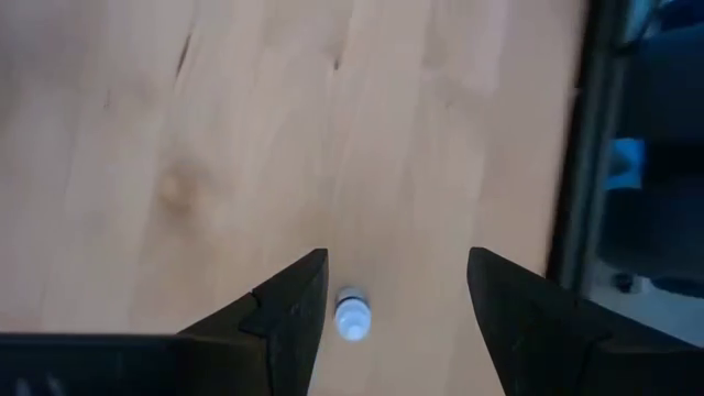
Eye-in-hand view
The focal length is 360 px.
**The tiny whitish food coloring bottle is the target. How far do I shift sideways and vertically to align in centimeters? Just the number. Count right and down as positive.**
-1.2, 6.3

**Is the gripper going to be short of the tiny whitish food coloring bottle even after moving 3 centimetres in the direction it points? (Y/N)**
Y

